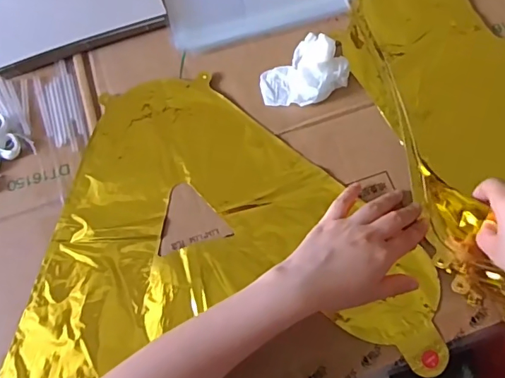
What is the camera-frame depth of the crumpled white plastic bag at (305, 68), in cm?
49.9
